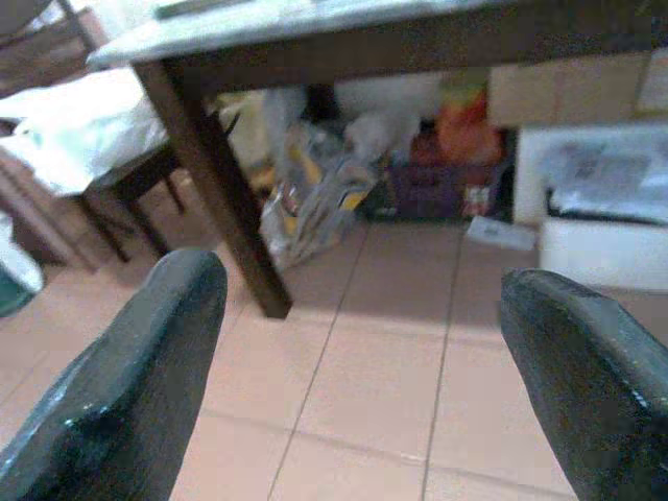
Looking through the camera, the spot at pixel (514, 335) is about 10 cm away.
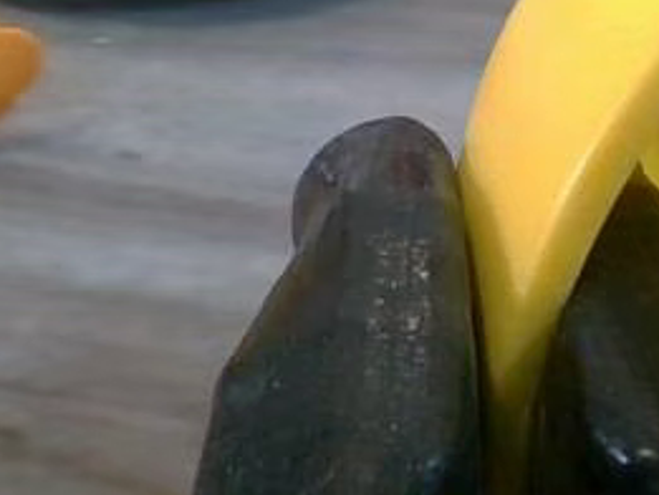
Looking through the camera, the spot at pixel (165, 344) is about 17 cm away.
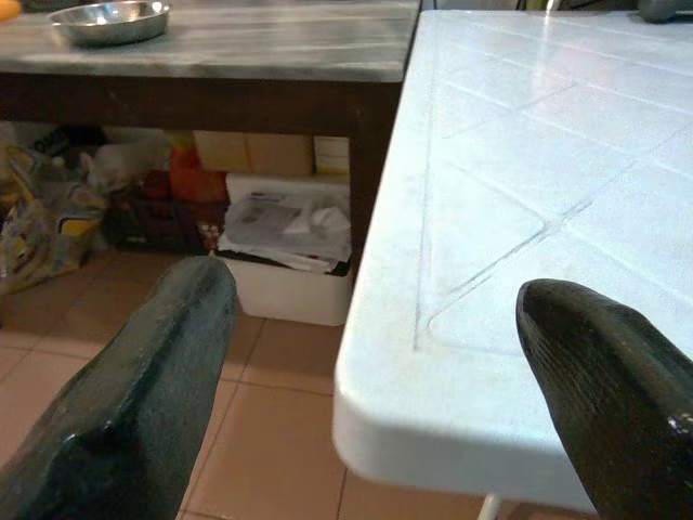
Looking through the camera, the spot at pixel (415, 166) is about 28 cm away.
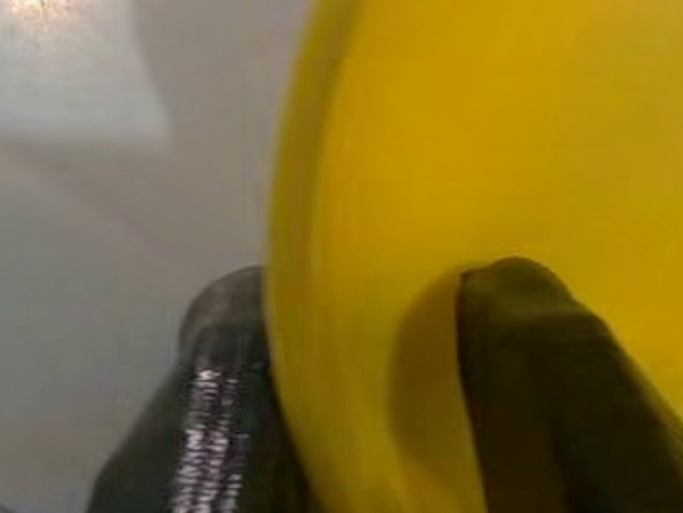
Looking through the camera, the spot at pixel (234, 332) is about 8 cm away.
